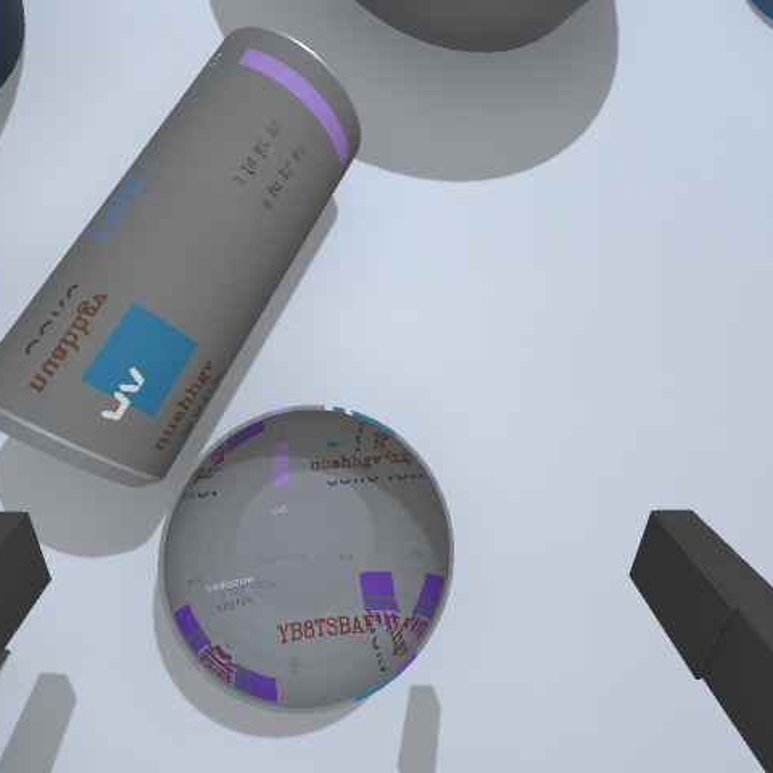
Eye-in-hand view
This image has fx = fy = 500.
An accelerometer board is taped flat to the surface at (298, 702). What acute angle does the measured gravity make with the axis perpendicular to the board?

82 degrees

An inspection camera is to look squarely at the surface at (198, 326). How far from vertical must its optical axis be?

43 degrees

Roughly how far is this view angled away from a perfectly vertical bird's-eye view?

17 degrees

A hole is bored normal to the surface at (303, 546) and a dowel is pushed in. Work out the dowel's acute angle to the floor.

90 degrees

